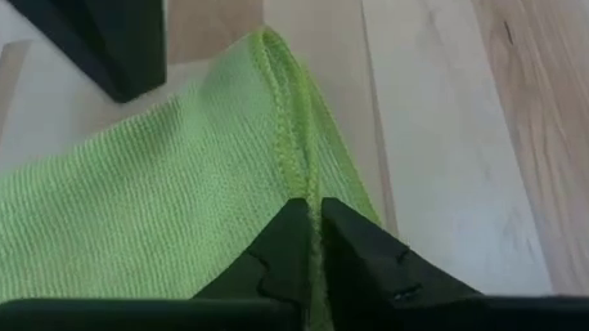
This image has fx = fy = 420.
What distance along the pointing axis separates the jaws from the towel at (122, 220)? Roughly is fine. Close to 3 centimetres.
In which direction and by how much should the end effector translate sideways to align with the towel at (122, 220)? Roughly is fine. It's 6 centimetres to the left.
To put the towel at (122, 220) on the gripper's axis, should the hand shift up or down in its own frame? Go down.
